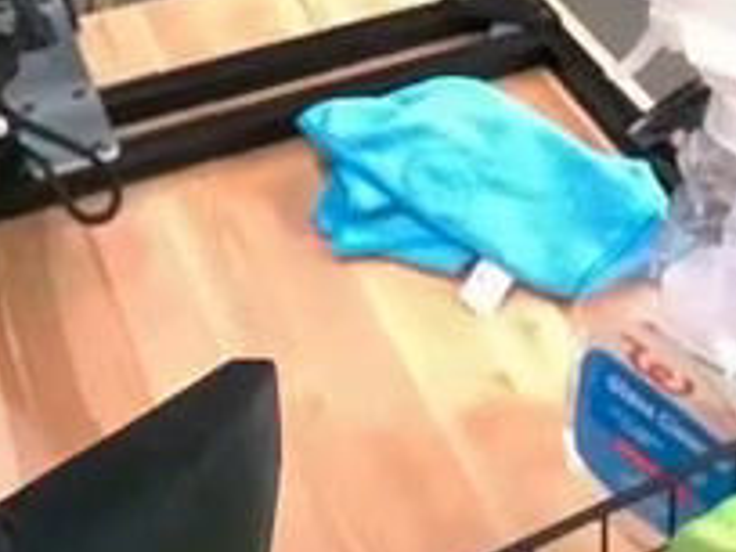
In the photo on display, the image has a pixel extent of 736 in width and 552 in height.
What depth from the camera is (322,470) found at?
56.3 cm

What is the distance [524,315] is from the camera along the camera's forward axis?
0.62 metres

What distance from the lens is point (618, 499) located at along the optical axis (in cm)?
39.8

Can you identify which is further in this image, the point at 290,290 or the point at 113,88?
the point at 113,88

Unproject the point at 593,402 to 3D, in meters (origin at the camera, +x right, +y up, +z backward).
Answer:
(0.099, -0.055, -0.510)

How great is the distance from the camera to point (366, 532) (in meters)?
0.54

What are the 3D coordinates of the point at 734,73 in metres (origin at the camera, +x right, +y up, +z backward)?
(0.115, 0.063, -0.356)

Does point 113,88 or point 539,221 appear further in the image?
point 113,88

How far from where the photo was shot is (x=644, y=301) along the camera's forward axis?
0.44 metres

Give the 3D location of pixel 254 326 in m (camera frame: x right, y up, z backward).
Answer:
(-0.058, -0.026, -0.627)

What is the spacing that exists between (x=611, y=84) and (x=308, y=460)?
323 millimetres

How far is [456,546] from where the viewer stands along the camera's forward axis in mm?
531

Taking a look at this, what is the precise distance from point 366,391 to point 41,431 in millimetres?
158

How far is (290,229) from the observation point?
2.215 feet

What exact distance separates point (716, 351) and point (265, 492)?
1.133ft

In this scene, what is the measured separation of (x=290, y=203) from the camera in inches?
27.25

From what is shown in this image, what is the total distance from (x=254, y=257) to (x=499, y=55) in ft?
0.74

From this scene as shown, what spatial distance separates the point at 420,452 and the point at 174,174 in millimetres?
249

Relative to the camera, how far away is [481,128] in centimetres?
67.3

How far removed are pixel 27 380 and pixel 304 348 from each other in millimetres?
140
